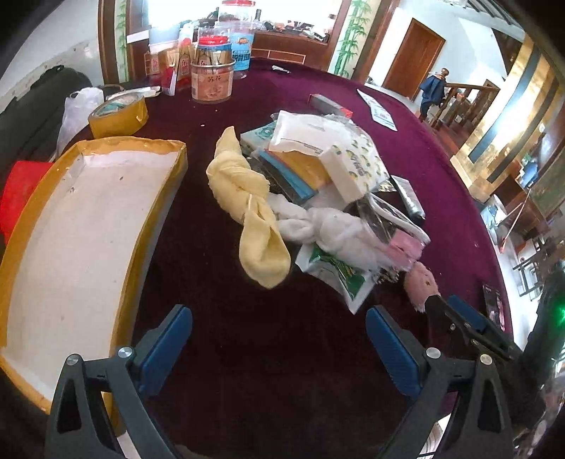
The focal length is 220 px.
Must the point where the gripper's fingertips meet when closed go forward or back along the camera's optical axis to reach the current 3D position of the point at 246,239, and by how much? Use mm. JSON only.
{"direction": "forward", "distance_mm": 34}

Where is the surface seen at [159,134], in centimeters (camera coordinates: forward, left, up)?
(26.6, 18.4, 16.7)

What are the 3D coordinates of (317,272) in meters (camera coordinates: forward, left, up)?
(0.189, -0.034, -0.026)

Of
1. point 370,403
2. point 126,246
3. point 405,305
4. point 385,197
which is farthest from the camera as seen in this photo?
point 385,197

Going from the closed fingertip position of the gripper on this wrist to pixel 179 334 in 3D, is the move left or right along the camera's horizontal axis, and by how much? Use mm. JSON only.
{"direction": "left", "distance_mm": 47}

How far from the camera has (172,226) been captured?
0.636 ft

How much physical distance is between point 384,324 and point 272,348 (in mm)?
101

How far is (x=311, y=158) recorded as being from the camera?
198 millimetres

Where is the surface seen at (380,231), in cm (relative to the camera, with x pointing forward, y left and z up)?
(16.3, -8.3, 0.9)

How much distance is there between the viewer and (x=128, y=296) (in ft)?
0.41

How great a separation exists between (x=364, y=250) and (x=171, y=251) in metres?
0.17

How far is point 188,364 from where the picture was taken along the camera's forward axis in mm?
137

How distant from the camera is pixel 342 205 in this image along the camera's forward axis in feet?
0.64

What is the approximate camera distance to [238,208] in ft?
0.62

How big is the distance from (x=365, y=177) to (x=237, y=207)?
120 millimetres

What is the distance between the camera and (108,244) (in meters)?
0.17

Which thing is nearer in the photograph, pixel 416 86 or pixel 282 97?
pixel 282 97

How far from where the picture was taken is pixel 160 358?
0.224 feet

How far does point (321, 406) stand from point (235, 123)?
0.38m

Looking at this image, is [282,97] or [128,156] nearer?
[128,156]

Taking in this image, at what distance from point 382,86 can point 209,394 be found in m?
5.04

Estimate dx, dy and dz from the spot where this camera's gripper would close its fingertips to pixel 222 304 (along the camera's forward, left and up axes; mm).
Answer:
(37, 46, -16)

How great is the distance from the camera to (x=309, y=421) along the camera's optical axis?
0.13 meters

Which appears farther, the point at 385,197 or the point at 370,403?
the point at 385,197

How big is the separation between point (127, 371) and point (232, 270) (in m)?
0.14

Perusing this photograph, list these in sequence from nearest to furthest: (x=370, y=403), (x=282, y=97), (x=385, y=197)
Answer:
(x=370, y=403) → (x=385, y=197) → (x=282, y=97)

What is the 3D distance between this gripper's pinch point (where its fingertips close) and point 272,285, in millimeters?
45
